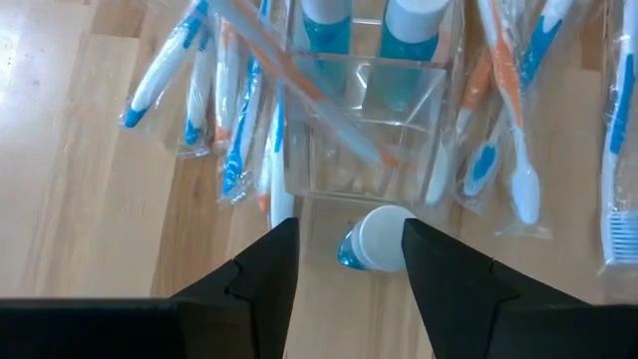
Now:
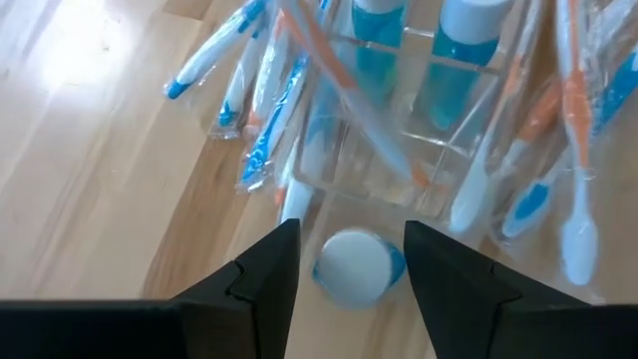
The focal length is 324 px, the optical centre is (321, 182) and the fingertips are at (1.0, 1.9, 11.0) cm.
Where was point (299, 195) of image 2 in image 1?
[283, 198]
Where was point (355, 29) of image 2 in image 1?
[310, 42]
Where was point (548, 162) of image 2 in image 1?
[491, 124]
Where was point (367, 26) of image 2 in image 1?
[321, 37]
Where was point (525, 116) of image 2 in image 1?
[465, 86]
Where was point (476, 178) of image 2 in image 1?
[438, 153]
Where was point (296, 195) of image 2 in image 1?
[281, 198]
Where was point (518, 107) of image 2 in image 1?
[460, 82]
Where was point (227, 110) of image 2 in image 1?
[191, 128]
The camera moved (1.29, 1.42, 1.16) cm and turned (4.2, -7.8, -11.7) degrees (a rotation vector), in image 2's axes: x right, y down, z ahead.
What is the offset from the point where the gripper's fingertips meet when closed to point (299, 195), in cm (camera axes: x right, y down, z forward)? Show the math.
Same point in image 1: (283, 198)
Lens distortion: small
Corrected for the turn = (283, 198) rotated by (-4.2, 7.8, 11.7) degrees = (322, 218)
Shift in x = 322 - 299 = 23 px
Pixels from centre = 322 - 321 = 1 px
Depth = (focal length · move right - pixels from centre · move ahead) / shift = (324 · 1.29 - 1 · 1.16) / 23 = (417.96 - 1.16) / 23 = 416.8 / 23 = 18.1 cm
Right of the camera = (x - centre x) · depth / focal length = (299 - 321) · 18.1 / 324 = -1.2 cm
Down from the camera = (y - centre y) · depth / focal length = (195 - 182) · 18.1 / 324 = 0.7 cm
Offset = (right, down, depth) - fingertips = (-1.2, 0.7, 18.1) - (1.0, 1.9, 11.0) = (-2.2, -1.2, 7.1) cm
Between the fingers? no
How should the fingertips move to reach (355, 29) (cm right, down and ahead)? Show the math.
Same point in image 1: (310, 42)
Lens distortion: small
Corrected for the turn = (310, 42) rotated by (-4.2, 7.8, 11.7) degrees = (379, 73)
Shift in y = 73 - 29 = 44 px
Pixels from centre = 73 - 182 = -109 px
Depth = (focal length · move down - pixels from centre · move ahead) / shift = (324 · 1.42 - (-109) · 1.16) / 44 = (460.08 - (-126.44)) / 44 = 586.52 / 44 = 13.3 cm
Right of the camera = (x - centre x) · depth / focal length = (355 - 321) · 13.3 / 324 = 1.4 cm
Down from the camera = (y - centre y) · depth / focal length = (29 - 182) · 13.3 / 324 = -6.3 cm
Offset = (right, down, depth) - fingertips = (1.4, -6.3, 13.3) - (1.0, 1.9, 11.0) = (0.4, -8.2, 2.3) cm
Between the fingers? no
